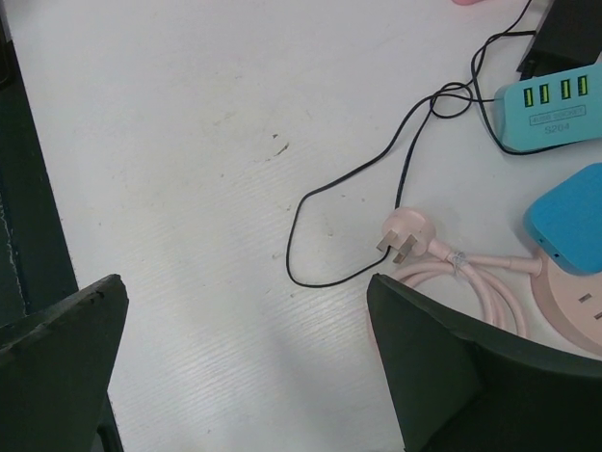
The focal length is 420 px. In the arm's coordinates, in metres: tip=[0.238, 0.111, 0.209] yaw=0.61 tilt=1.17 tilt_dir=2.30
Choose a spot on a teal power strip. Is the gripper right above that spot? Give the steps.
Teal power strip: pixel (592, 101)
Going straight down, the gripper lands at: (317, 320)
Gap right in the image ≈ 0.197 m
Gap up in the image ≈ 0.135 m
Image right, in the arm's axes = (cos(yaw), sin(yaw)) = (cos(0.61), sin(0.61)) = (0.820, 0.573)
Image up, in the arm's axes = (-sin(yaw), cos(yaw)) = (-0.573, 0.820)
Move = gap right × image right + gap up × image up = 0.197 × (0.820, 0.573) + 0.135 × (-0.573, 0.820) = (0.084, 0.224) m
New position = tip + move = (0.238, 0.111) + (0.084, 0.224) = (0.322, 0.335) m
Length of the move = √(0.084² + 0.224²) = 0.239 m
Lined up (within 0.02 m)? 0.239 ≥ 0.02, so no
